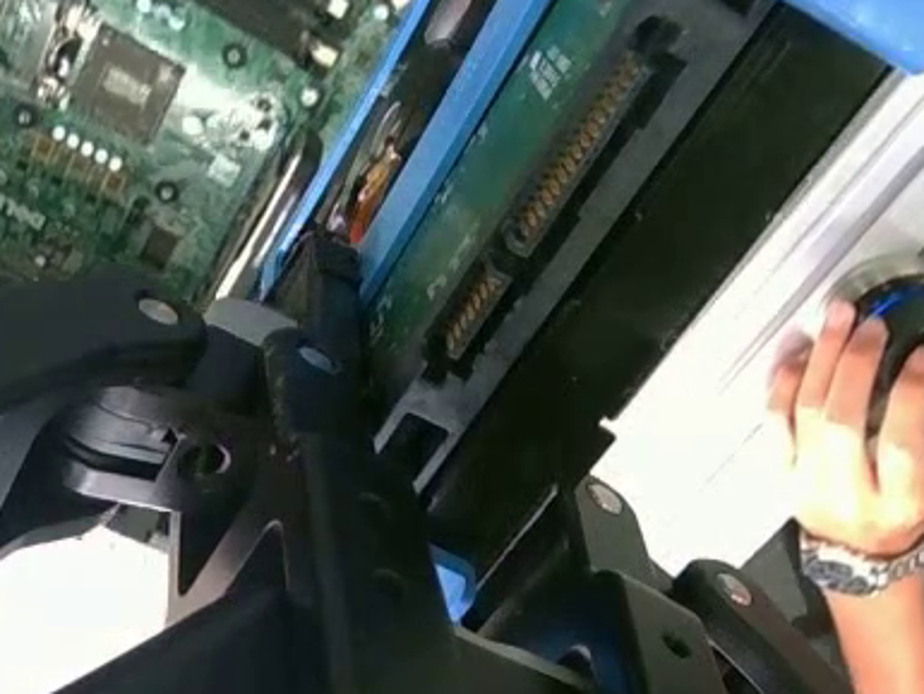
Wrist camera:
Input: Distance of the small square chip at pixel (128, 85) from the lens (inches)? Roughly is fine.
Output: 17 inches
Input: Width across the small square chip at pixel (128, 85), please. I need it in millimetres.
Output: 42 millimetres
